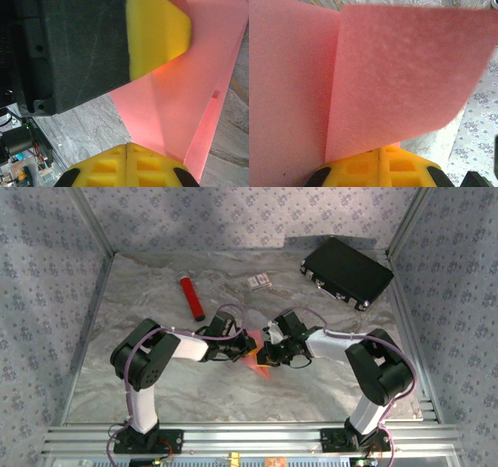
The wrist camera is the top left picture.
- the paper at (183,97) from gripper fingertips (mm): 47
